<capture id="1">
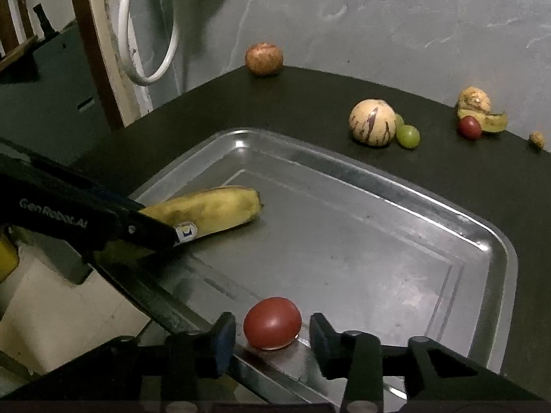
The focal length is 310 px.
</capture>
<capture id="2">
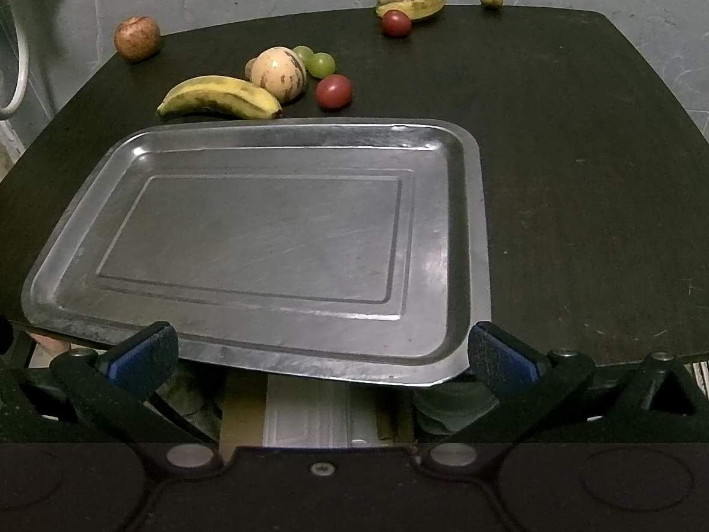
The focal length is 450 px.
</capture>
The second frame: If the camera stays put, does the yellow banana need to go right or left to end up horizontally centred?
right

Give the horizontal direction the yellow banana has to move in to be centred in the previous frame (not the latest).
left

